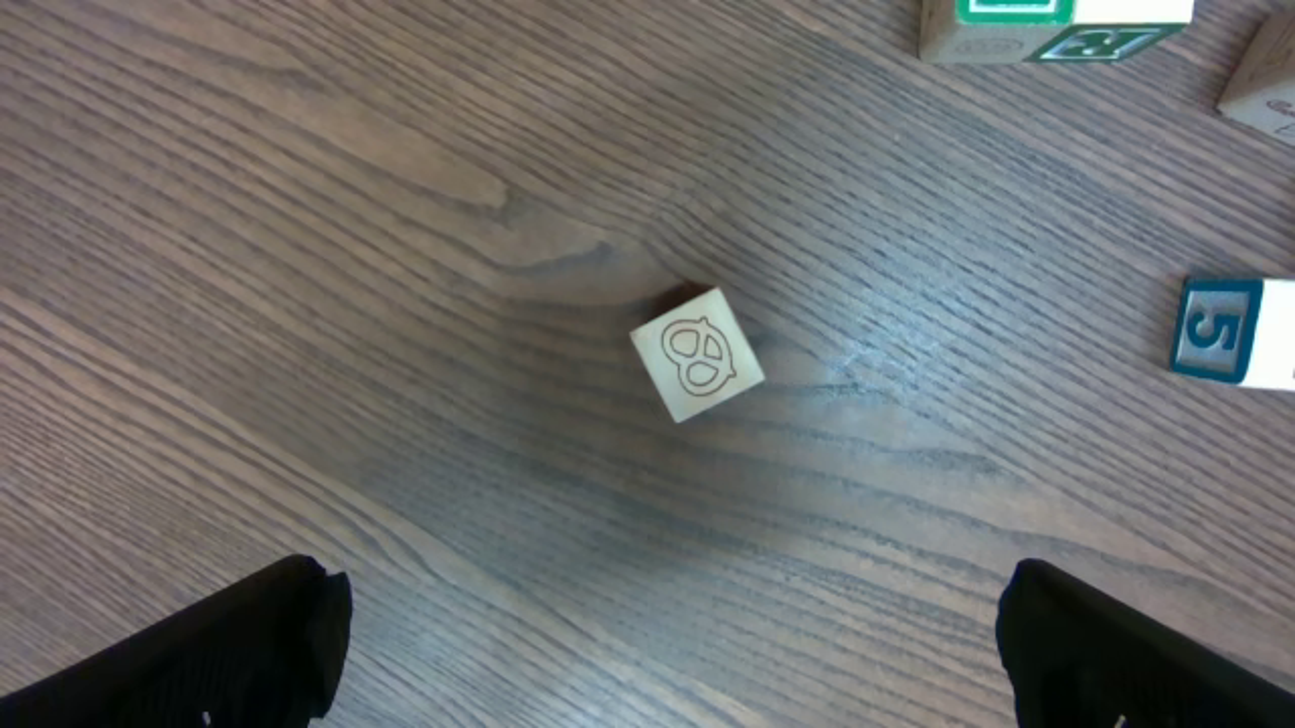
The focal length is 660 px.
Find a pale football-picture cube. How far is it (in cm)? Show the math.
Position in the image: (695, 350)
Opposite edges: (673, 309), (720, 401)
Size in pixels = √((720 - 673)² + (401 - 309)²) = 103 px
Actual size ≈ 3.0 cm
Distance = focal length · actual size / size in pixels = 660 · 3.0 / 103 = 19.2 cm
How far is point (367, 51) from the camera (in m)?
0.22
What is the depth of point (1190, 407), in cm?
20.9
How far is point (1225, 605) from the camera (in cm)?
21.4
